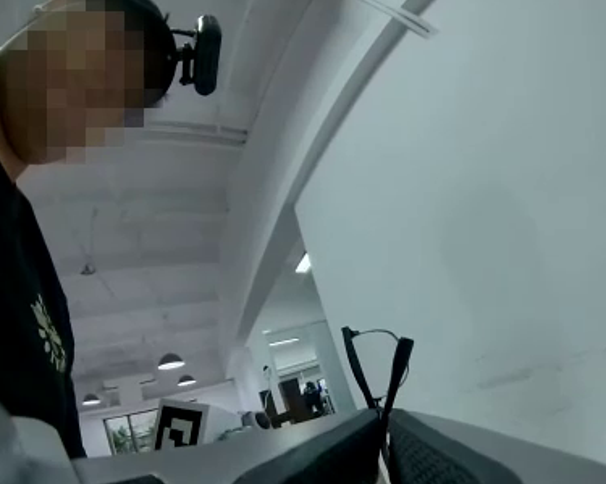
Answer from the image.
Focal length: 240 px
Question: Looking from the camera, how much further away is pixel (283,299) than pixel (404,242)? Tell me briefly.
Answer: Just about 4.02 meters.

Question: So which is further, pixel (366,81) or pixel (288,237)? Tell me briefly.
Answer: pixel (288,237)

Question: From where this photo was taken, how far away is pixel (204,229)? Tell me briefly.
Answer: Looks like 3.80 meters.

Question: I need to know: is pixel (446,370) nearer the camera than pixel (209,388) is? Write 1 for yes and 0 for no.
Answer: 1

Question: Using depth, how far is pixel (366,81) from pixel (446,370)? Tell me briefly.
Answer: I get 1.05 meters.

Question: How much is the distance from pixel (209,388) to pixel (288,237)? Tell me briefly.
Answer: Roughly 6.42 meters.

